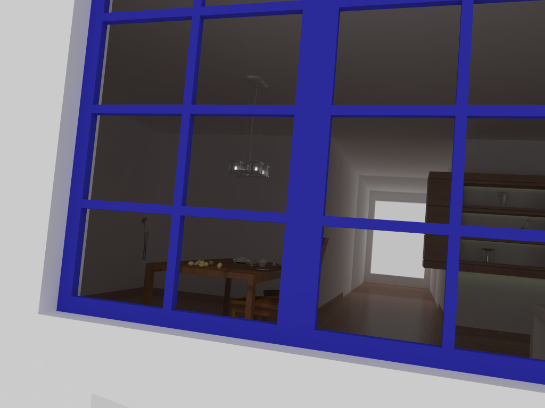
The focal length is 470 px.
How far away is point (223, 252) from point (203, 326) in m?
5.50

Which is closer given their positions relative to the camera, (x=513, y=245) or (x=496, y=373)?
(x=496, y=373)

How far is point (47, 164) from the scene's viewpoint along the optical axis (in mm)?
1599

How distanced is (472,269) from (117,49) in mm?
4560

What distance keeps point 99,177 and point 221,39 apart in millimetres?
3170

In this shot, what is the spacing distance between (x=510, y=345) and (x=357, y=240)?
5.31m

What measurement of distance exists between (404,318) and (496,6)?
4.99m

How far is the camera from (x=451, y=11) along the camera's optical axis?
2906 mm

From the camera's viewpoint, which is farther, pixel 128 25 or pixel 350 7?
pixel 128 25

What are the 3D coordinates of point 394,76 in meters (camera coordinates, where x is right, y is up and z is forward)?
(1.05, 1.11, 4.09)

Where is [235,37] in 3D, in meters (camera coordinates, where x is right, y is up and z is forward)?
(-0.28, 1.26, 3.56)

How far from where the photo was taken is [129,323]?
1524mm

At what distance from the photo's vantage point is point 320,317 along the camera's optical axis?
20.6ft

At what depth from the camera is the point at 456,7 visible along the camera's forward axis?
2.84 m

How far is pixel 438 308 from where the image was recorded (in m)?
8.38

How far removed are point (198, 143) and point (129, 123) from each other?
1098 mm

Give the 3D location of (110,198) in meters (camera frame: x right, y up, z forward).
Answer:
(-2.15, 0.07, 6.27)

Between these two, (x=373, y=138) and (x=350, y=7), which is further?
(x=373, y=138)

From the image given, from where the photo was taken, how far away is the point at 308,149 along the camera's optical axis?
1434mm

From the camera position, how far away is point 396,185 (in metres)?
11.3

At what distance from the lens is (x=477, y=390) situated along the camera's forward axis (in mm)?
1171

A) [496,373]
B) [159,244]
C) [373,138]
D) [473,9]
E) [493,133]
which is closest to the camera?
[496,373]

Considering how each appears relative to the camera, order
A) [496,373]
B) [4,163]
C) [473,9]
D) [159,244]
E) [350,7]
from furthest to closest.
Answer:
[159,244] > [473,9] > [4,163] > [350,7] > [496,373]
